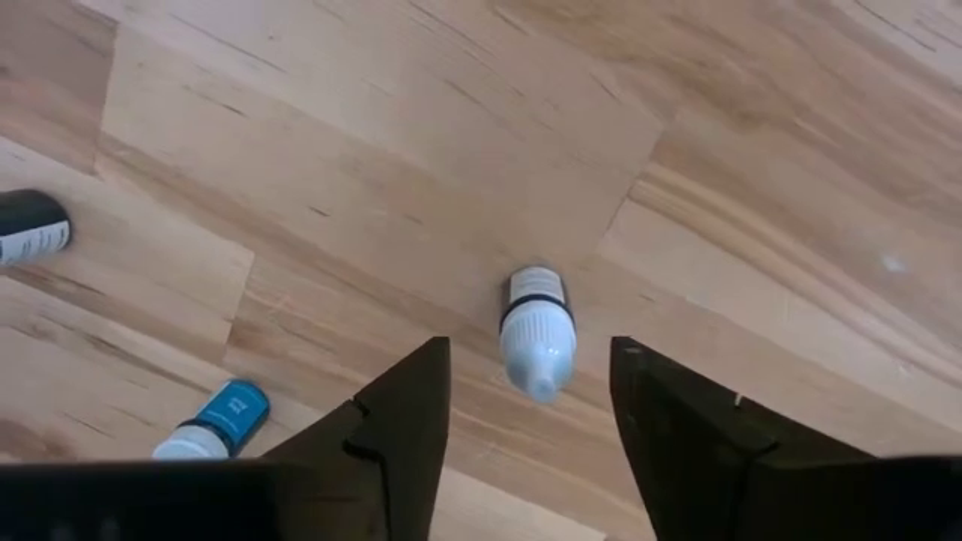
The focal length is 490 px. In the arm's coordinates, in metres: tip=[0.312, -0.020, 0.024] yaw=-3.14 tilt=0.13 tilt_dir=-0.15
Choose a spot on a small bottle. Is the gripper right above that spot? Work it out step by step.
Small bottle: pixel (538, 340)
Where the gripper would land: (535, 356)
Error right in the image ≈ 0.000 m
Error up in the image ≈ 0.006 m
Image right, in the arm's axes = (cos(yaw), sin(yaw)) = (cos(-3.14), sin(-3.14)) = (-1.000, -0.002)
Image up, in the arm's axes = (-sin(yaw), cos(yaw)) = (0.002, -1.000)
Move = error right * image right + error up * image up = 0.000 * (-1.000, -0.002) + 0.006 * (0.002, -1.000) = (0.000, -0.006) m
New position = tip + move = (0.312, -0.020) + (0.000, -0.006) = (0.312, -0.026) m
Length of the move = sqrt(0.000^2 + (-0.006)^2) = 0.006 m
Lined up (within 0.02 m)? 0.006 < 0.02, so yes
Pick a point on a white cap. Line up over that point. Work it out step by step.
White cap: pixel (191, 444)
Where the gripper would land: (535, 356)
Error right in the image ≈ -0.092 m
Error up in the image ≈ -0.034 m
Image right, in the arm's axes = (cos(yaw), sin(yaw)) = (cos(-3.14), sin(-3.14)) = (-1.000, -0.002)
Image up, in the arm's axes = (-sin(yaw), cos(yaw)) = (0.002, -1.000)
Move = error right * image right + error up * image up = -0.092 * (-1.000, -0.002) + (-0.034) * (0.002, -1.000) = (0.092, 0.034) m
New position = tip + move = (0.312, -0.020) + (0.092, 0.034) = (0.404, 0.014) m
Length of the move = sqrt(0.092^2 + 0.034^2) = 0.098 m
Lined up before moving (within 0.02 m)? 0.098 >= 0.02, so no
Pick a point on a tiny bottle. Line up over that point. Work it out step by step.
Tiny bottle: pixel (35, 223)
Where the gripper would land: (535, 356)
Error right in the image ≈ -0.138 m
Error up in the image ≈ 0.022 m
Image right, in the arm's axes = (cos(yaw), sin(yaw)) = (cos(-3.14), sin(-3.14)) = (-1.000, -0.002)
Image up, in the arm's axes = (-sin(yaw), cos(yaw)) = (0.002, -1.000)
Move = error right * image right + error up * image up = -0.138 * (-1.000, -0.002) + 0.022 * (0.002, -1.000) = (0.138, -0.022) m
New position = tip + move = (0.312, -0.020) + (0.138, -0.022) = (0.450, -0.042) m
Length of the move = sqrt(0.138^2 + (-0.022)^2) = 0.140 m
Lined up before moving (within 0.02 m)? 0.140 >= 0.02, so no
